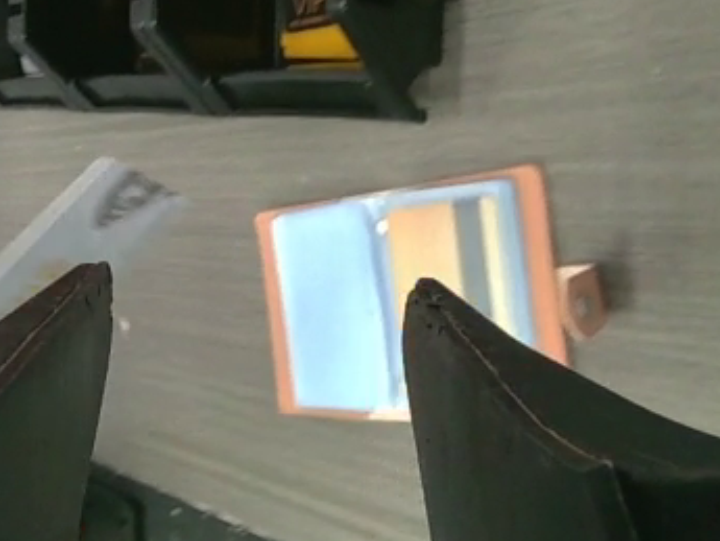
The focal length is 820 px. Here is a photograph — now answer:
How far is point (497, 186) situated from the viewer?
13.08 inches

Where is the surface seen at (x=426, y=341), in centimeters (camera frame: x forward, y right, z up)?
(13.0, 1.0, -1.1)

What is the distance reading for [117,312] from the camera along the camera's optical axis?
524mm

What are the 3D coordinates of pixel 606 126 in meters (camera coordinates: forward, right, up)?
(0.308, 0.090, 0.054)

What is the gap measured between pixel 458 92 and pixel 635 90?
0.074 m

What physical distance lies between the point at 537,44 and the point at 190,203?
0.739ft

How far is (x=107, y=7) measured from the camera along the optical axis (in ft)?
1.497

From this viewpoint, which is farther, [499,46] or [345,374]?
[345,374]

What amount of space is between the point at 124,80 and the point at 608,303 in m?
0.269

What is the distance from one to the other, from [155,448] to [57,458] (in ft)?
1.365

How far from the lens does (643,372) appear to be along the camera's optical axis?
1.022 ft

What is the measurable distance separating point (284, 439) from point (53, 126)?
285mm

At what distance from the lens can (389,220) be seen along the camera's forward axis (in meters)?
0.368

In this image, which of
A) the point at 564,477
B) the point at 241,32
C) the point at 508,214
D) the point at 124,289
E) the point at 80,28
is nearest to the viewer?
the point at 564,477

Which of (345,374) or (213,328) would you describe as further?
(213,328)

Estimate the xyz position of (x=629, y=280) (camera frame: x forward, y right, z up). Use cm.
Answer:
(31.1, 9.7, -0.3)

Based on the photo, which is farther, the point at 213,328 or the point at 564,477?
the point at 213,328

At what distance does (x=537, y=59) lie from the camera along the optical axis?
32.2 centimetres

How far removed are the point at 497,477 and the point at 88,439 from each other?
70 mm

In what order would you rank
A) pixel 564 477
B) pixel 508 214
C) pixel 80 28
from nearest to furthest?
1. pixel 564 477
2. pixel 508 214
3. pixel 80 28

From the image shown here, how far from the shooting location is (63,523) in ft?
0.386

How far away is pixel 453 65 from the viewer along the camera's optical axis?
0.346m

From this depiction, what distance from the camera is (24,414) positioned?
0.095 m
